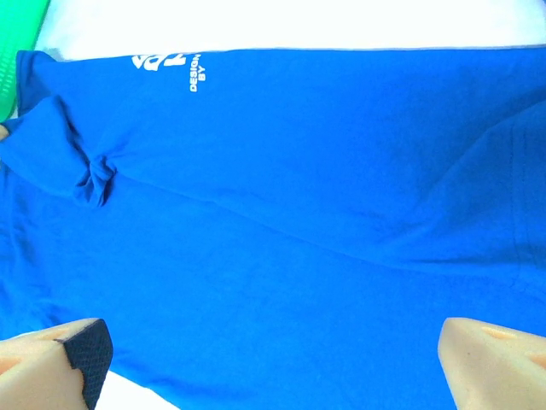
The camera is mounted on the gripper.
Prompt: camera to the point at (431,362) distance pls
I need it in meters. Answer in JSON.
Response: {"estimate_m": 0.202}

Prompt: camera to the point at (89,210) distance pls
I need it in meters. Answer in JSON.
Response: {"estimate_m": 0.372}

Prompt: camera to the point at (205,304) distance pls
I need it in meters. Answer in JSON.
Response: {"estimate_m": 0.283}

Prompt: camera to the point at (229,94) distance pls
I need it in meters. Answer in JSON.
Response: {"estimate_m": 0.307}

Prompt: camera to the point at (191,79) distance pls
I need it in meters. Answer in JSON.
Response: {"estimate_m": 0.327}

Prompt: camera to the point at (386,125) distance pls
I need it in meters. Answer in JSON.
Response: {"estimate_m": 0.236}

